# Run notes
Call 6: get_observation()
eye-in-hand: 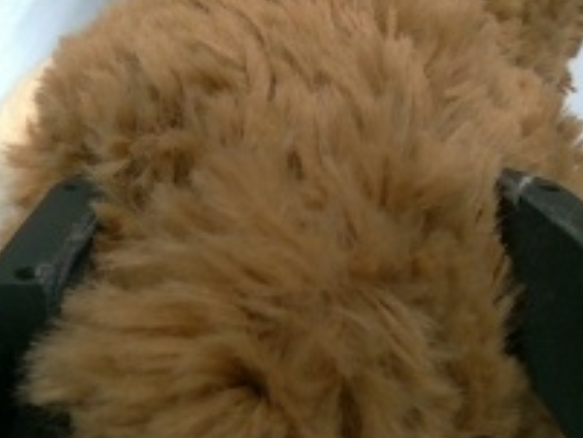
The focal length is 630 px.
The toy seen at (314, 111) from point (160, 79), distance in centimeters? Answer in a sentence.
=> The vector from the toy seen at (314, 111) to point (160, 79) has a length of 2.3 cm.
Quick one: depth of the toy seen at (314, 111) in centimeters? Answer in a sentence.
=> The image puts the toy seen at (314, 111) at a depth of 8.7 cm.
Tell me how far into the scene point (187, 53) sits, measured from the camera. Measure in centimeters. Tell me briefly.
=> The depth of point (187, 53) is 9.1 cm.
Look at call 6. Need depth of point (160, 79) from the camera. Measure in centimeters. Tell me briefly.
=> Looking through the camera, point (160, 79) is about 8.9 cm away.
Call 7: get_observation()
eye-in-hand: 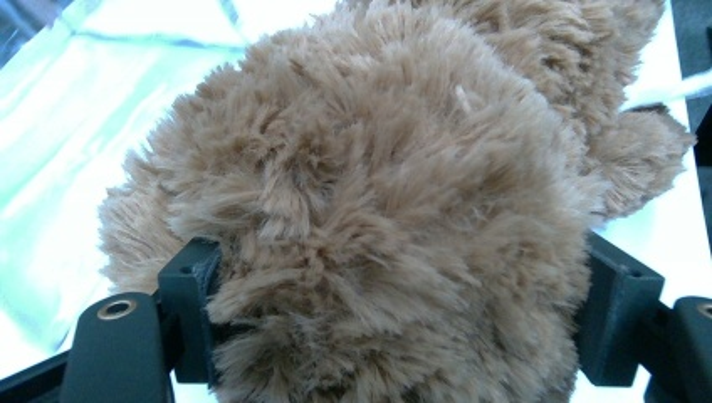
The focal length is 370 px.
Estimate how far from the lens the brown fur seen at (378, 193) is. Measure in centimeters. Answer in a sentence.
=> Judging by eye, the brown fur seen at (378, 193) is 6.7 cm from the camera.
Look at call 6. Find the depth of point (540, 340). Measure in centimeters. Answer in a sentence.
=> Relative to the camera, point (540, 340) sits at a depth of 8.4 cm.
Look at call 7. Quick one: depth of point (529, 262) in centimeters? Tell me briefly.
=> Point (529, 262) has a depth from the camera of 6.8 cm.
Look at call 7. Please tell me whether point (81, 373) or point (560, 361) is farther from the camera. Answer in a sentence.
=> When point (81, 373) and point (560, 361) are compared by camera distance, the farther is point (560, 361).
